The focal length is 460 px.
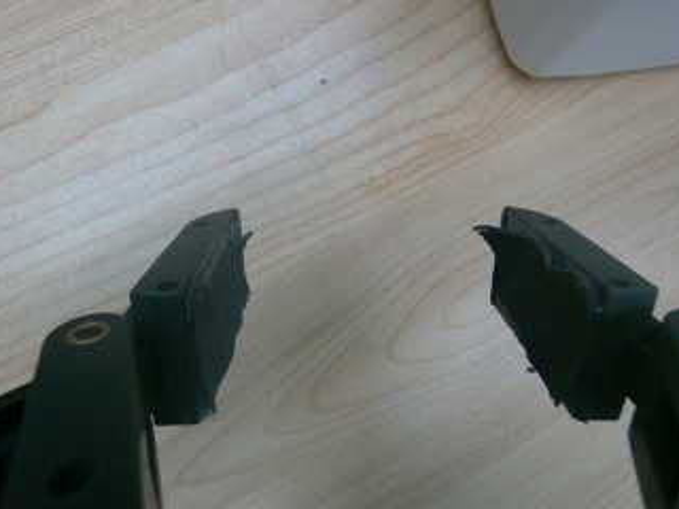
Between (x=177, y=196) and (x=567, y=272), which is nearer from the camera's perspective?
(x=567, y=272)

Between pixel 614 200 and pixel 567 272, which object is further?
pixel 614 200

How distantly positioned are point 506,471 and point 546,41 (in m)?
0.15

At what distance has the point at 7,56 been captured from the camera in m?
0.15

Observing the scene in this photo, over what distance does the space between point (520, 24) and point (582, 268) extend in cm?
11.2

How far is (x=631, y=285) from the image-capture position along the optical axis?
0.246 feet

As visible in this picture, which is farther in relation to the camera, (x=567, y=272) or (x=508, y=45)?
(x=508, y=45)

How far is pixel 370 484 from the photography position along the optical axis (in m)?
0.15

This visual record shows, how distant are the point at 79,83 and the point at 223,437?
12.9cm

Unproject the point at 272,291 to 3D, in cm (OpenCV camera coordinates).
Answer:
(-2.3, 1.3, 15.6)

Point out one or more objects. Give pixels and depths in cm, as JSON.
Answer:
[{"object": "box", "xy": [635, 34], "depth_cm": 14.9}]

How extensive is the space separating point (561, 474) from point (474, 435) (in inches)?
1.32

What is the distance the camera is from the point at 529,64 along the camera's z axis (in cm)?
16.1

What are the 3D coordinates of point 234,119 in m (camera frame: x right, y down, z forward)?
(-0.036, -0.047, 0.160)

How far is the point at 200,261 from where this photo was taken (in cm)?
8.4

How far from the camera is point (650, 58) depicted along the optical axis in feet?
0.54

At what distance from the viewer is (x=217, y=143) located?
0.16m

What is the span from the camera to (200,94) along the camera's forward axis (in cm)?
16.0
